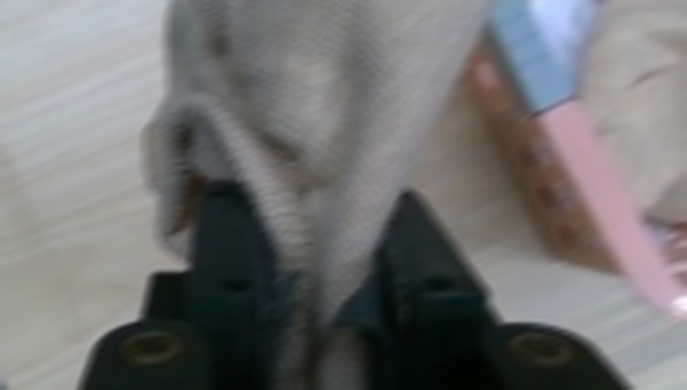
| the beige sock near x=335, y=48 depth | 9.1 centimetres |
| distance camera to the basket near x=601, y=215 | 19.4 centimetres |
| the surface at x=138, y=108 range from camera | 26.4 centimetres |
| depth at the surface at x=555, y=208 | 25.5 centimetres |
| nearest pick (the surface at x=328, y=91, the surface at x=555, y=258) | The surface at x=328, y=91 |
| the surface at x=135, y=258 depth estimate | 26.2 centimetres |
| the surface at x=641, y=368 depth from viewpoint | 28.4 centimetres |
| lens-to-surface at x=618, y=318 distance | 28.4 centimetres |
